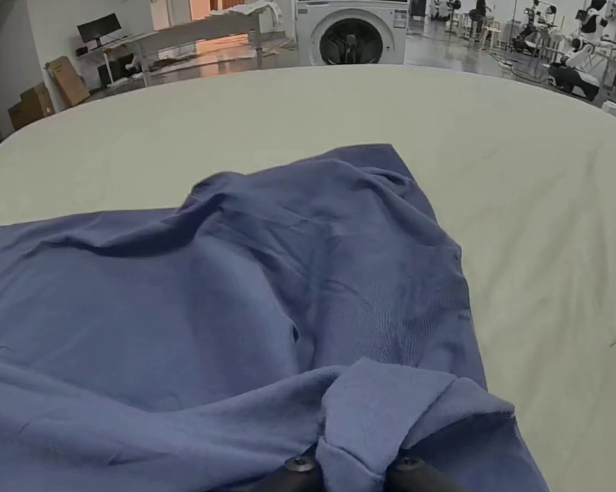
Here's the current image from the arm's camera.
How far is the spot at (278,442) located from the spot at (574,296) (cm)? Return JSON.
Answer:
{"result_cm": 22.1}
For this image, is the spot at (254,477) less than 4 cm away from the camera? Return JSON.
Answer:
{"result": false}
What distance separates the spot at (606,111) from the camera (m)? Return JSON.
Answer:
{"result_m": 2.636}
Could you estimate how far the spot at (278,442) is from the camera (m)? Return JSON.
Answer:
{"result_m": 0.100}
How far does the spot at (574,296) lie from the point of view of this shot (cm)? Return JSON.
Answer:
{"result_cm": 18.2}
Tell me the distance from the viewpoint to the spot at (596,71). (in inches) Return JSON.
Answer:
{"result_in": 126.6}
